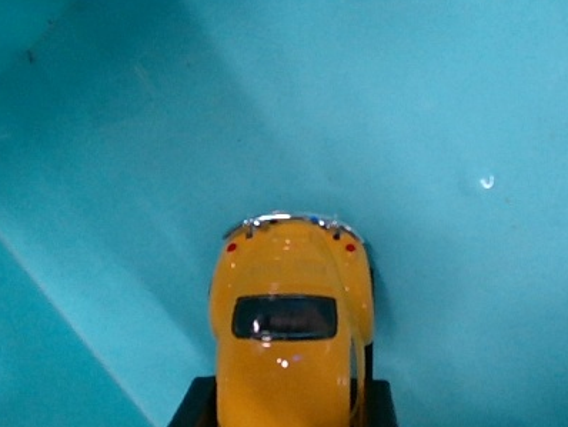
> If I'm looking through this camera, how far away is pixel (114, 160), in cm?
18.2 cm.
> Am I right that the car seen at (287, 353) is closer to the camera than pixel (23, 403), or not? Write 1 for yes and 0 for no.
1
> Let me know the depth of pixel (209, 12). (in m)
0.159 m.
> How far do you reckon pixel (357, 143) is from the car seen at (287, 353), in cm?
6.2 cm.
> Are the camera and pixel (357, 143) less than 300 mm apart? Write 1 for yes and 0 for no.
1
